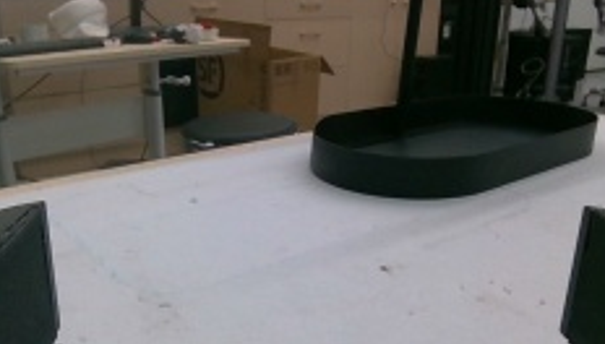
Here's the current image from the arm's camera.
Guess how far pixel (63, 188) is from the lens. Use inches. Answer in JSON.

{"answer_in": 15.6}

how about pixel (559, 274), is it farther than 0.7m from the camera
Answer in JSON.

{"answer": false}

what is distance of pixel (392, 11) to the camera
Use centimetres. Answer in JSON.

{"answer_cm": 322.3}

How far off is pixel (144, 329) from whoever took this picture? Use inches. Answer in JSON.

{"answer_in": 8.9}

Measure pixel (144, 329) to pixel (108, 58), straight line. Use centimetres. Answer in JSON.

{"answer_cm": 142.6}

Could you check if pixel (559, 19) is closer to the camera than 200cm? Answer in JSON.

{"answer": false}

